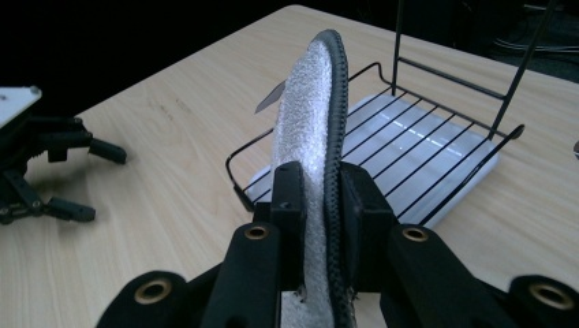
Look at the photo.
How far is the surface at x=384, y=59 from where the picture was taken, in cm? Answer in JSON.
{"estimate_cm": 39.3}
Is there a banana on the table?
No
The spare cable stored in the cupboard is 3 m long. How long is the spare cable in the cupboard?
3 m
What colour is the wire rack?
Black
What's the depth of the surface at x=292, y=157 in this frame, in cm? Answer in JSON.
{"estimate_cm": 11.7}
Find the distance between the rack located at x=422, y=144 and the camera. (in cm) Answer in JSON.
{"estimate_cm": 27.0}
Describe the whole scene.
A black gripper holds a flat, pale grey fuzzy item with dark stitched edging above a light wood-grain table. Behind it is a black wire rack with a white tray under its bars. Part of another black mechanical device is visible on the left, and the background is dark.
